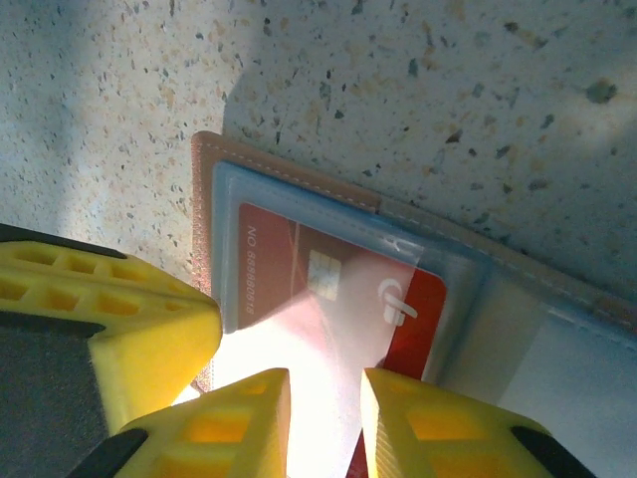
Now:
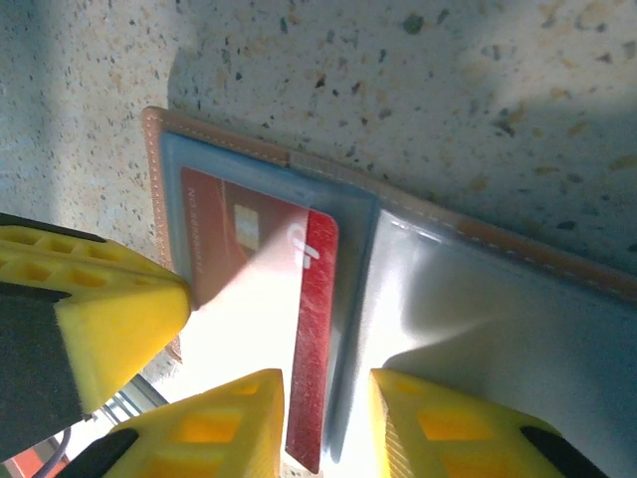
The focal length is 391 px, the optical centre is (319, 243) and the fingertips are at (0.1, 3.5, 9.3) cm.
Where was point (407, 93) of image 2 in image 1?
[575, 167]
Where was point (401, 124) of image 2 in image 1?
[558, 200]
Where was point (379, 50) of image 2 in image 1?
[545, 114]
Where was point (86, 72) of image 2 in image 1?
[127, 81]
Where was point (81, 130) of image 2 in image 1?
[111, 142]
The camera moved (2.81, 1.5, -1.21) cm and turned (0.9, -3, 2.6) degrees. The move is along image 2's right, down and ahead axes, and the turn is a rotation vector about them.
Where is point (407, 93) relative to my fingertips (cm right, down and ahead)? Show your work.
Same point in image 1: (575, 167)
Lens distortion: small
Without the rotation = (575, 167) rotated by (-0.9, 3, -2.6) degrees = (601, 158)
Disparity in x = 601 - 407 = 194 px
Pixels from centre = 601 - 319 = 282 px
Depth = (focal length * move right - pixels from centre * move ahead) / disparity = (391 * 2.81 - 282 * (-1.21)) / 194 = (1098.71 - (-341.22)) / 194 = 1439.93 / 194 = 7.4 cm
Right of the camera = (x - centre x) * depth / focal length = (407 - 319) * 7.4 / 391 = 1.7 cm
Down from the camera = (y - centre y) * depth / focal length = (93 - 243) * 7.4 / 391 = -2.8 cm
Offset = (right, down, depth) - fingertips = (1.7, -2.8, 7.4) - (0.1, 3.5, 9.3) = (1.6, -6.3, -1.9) cm
Between the fingers? no
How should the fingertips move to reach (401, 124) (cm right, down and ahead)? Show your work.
Same point in image 1: (558, 200)
Lens distortion: small
Without the rotation = (558, 200) rotated by (-0.9, 3, -2.6) degrees = (584, 193)
Disparity in x = 584 - 401 = 183 px
Pixels from centre = 584 - 319 = 265 px
Depth = (focal length * move right - pixels from centre * move ahead) / disparity = (391 * 2.81 - 265 * (-1.21)) / 183 = (1098.71 - (-320.65)) / 183 = 1419.36 / 183 = 7.8 cm
Right of the camera = (x - centre x) * depth / focal length = (401 - 319) * 7.8 / 391 = 1.6 cm
Down from the camera = (y - centre y) * depth / focal length = (124 - 243) * 7.8 / 391 = -2.4 cm
Offset = (right, down, depth) - fingertips = (1.6, -2.4, 7.8) - (0.1, 3.5, 9.3) = (1.5, -5.9, -1.5) cm
Between the fingers? no
